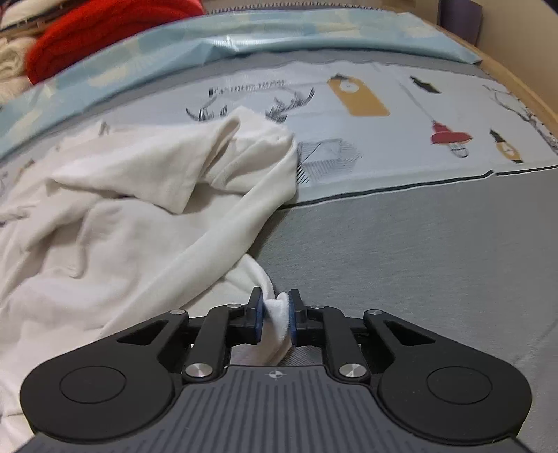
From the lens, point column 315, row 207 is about 22.9 centimetres away.
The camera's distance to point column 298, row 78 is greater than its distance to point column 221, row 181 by 14.8 centimetres.
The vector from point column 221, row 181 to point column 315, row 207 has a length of 8.6 centimetres.
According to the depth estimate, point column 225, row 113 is 32.2 centimetres from the camera.
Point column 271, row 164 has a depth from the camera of 23.6 centimetres.
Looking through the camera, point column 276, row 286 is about 19.1 centimetres away.
